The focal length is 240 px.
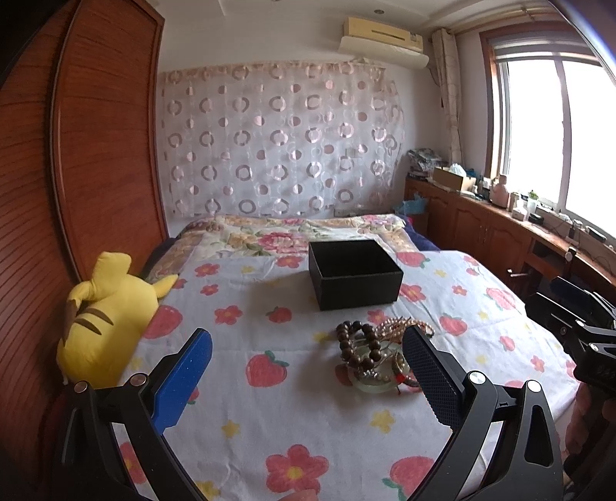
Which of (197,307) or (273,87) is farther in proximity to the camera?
(273,87)

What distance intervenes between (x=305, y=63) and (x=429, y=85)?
1291 millimetres

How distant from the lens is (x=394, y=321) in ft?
1.025

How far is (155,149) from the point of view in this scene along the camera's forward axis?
3.237ft

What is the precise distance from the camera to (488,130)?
1339 millimetres

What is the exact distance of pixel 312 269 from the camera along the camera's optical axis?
1.271ft

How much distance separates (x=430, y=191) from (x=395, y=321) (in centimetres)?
191.8

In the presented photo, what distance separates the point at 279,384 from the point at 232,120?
2.115m

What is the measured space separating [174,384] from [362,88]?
238.1cm

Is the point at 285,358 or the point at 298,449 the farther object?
the point at 285,358

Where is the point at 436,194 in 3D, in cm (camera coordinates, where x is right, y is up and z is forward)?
(109.5, 57.8, 175.3)

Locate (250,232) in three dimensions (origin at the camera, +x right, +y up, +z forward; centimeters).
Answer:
(-32.8, 16.8, 131.4)

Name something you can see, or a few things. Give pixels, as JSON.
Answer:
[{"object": "wardrobe", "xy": [96, 147]}]

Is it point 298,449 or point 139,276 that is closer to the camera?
point 298,449

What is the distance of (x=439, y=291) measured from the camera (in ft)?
1.245

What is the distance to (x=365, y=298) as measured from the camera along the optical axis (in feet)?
1.122

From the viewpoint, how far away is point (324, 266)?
0.436 meters

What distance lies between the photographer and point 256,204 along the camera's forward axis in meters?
2.124
